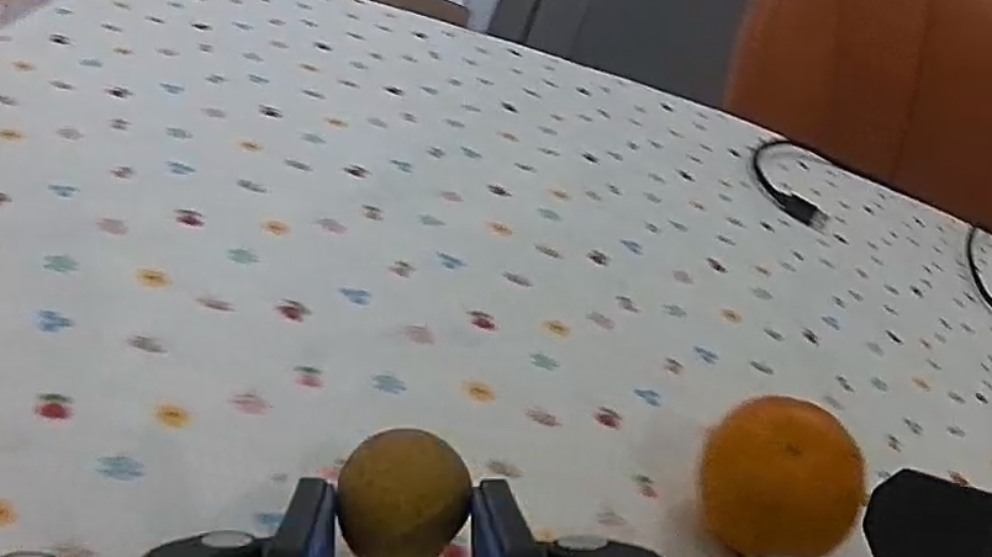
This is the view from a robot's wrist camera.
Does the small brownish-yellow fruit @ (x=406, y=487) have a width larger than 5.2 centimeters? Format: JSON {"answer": false}
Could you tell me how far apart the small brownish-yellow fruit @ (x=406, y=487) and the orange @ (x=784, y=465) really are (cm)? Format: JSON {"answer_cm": 10.1}
